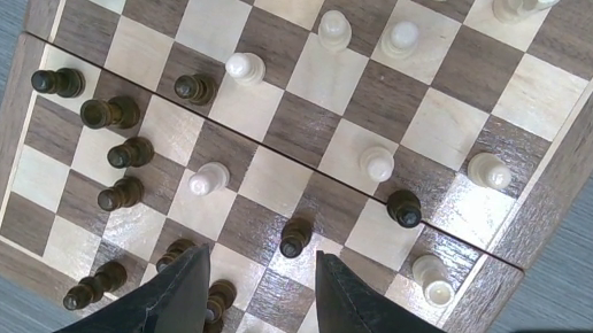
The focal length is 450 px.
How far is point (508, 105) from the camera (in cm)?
20.3
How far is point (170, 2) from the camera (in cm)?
21.9
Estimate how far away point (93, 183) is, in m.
0.248
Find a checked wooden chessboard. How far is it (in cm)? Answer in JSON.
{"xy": [515, 93], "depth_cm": 20.2}
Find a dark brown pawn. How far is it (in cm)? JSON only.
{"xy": [109, 277], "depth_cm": 24.6}
